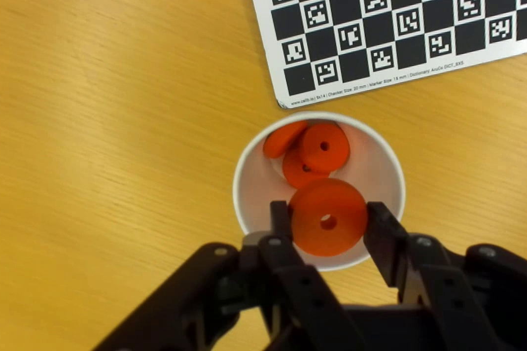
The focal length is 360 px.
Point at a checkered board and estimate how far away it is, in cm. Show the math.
Position in the image: (409, 50)
Edge pixels: (265, 52), (526, 52)
Span in the image = 526 - 265 = 261 px
Actual span ~ 18.3 cm
Distance from the camera = focal length * actual span / span in the image = 360 * 18.3 / 261 = 25.2 cm
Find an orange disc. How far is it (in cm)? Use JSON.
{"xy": [313, 238], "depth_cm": 16.1}
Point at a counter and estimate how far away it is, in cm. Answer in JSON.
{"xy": [94, 144], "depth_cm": 30.3}
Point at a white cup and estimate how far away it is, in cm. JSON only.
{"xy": [256, 198], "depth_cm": 23.0}
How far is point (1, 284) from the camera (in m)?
0.356
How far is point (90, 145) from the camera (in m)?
0.304
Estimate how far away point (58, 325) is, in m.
0.368
